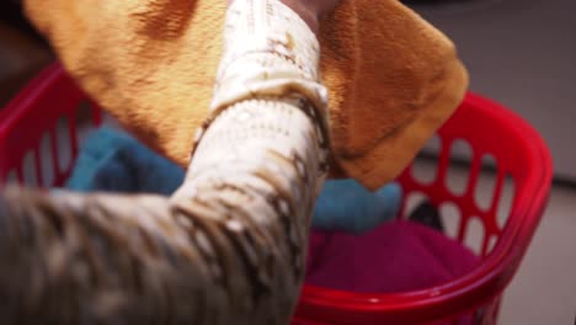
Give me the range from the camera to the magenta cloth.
Roughly 110.7 cm

